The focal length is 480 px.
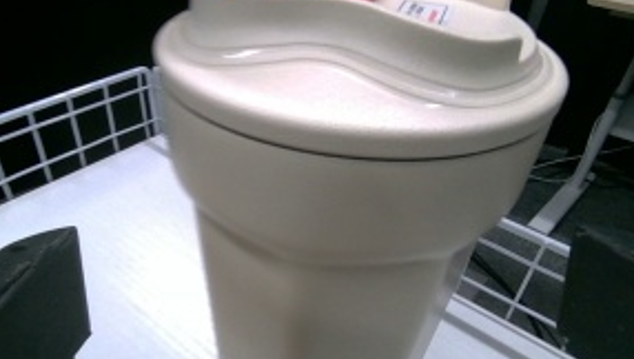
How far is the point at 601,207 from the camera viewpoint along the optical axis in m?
1.689

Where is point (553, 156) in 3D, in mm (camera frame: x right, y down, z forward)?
(907, -88, 1942)

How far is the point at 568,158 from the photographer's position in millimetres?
1902

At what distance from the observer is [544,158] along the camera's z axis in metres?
1.917

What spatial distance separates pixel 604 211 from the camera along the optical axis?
1674 millimetres

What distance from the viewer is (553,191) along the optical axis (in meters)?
1.738

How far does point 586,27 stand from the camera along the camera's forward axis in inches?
70.81

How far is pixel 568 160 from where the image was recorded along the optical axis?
1.895 meters

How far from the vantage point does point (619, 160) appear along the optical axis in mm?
1944

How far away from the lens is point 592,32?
1.796 metres
